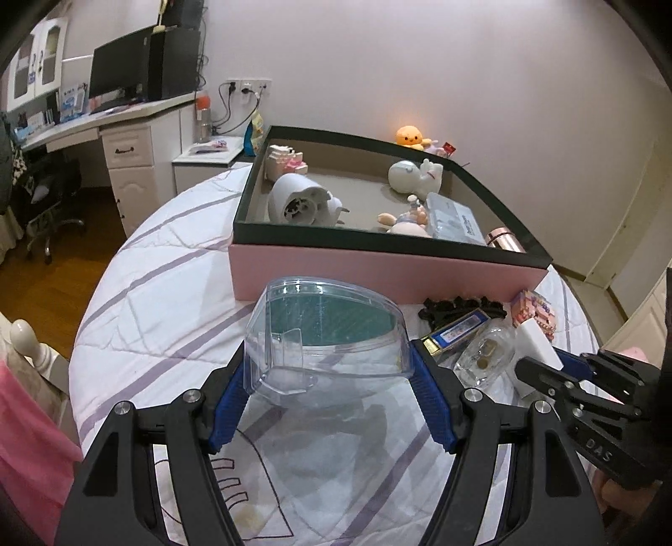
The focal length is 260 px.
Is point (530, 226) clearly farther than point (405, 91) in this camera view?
Yes

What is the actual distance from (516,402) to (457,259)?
0.381 feet

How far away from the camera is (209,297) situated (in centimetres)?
15.6

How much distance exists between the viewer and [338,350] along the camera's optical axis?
2.76 inches

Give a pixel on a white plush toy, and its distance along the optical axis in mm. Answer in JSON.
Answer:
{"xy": [414, 177], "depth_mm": 312}

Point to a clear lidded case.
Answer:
(454,221)

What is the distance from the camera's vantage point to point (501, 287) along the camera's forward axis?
193 millimetres

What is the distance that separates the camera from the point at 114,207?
130.2 cm

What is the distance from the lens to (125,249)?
0.170 metres

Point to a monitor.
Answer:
(117,75)

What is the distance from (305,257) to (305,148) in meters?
0.226

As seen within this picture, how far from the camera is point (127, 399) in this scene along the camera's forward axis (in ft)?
0.308

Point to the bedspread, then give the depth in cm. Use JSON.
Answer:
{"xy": [167, 269], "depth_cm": 16.4}

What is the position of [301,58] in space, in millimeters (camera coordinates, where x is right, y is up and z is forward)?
(-141, 1087, 942)

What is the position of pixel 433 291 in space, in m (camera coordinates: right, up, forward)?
(0.076, -0.011, 0.181)

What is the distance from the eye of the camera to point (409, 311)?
0.182 meters

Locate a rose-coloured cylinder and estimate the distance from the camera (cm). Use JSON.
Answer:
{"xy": [504, 239], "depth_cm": 21.8}

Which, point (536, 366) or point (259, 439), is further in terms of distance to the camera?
point (536, 366)

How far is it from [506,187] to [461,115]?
611mm

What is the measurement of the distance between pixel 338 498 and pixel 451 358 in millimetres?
109

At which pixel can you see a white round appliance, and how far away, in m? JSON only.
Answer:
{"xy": [300, 201], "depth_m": 0.188}

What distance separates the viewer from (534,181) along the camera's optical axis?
1.299 metres

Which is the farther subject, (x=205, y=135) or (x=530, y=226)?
(x=530, y=226)
